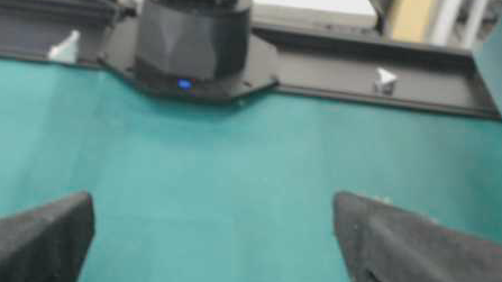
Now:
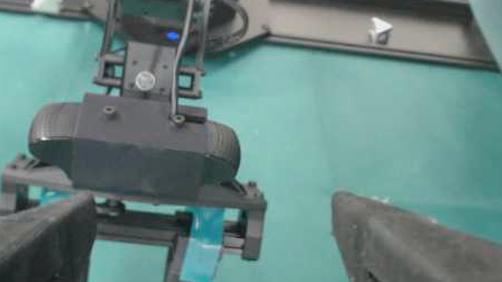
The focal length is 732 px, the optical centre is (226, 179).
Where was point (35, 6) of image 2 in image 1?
[52, 56]
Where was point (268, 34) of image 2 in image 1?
[277, 84]
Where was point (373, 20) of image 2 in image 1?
[379, 71]
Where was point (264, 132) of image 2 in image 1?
[272, 177]
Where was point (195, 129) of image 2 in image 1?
moved
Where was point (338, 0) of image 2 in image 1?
[344, 51]
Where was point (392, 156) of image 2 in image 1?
[398, 202]
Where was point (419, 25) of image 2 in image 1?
[423, 75]
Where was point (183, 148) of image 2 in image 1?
moved
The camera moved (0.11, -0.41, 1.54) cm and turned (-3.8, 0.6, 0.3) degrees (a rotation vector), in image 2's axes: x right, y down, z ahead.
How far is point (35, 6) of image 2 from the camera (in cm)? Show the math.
In image 1: (52, 56)
Lens distortion: small
Without the rotation = (52, 56) rotated by (3.8, -0.6, -0.3) degrees = (41, 6)
Parallax in x = 41 − 35 = 6 px, too small to triangulate
Estimated depth ≈ 72.4 cm
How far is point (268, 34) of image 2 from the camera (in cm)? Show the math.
In image 1: (277, 84)
Lens distortion: small
Without the rotation = (277, 84) rotated by (3.8, -0.6, -0.3) degrees = (269, 34)
Parallax in x = 269 − 268 = 1 px, too small to triangulate
Estimated depth ≈ 74.0 cm
